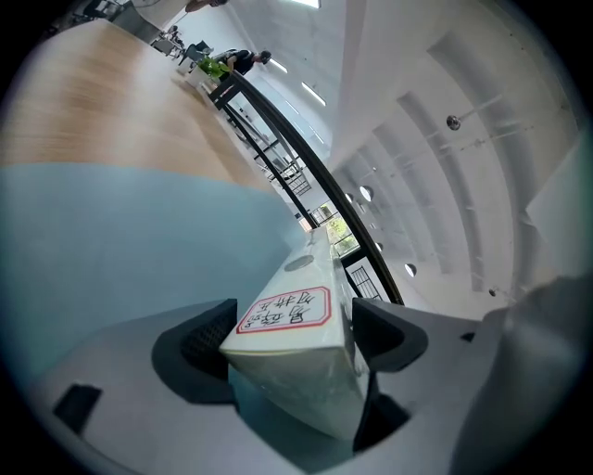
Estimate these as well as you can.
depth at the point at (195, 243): 5 in
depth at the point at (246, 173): 17 in
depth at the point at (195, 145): 9 in
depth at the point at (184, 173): 7 in
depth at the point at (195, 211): 6 in
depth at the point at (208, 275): 5 in
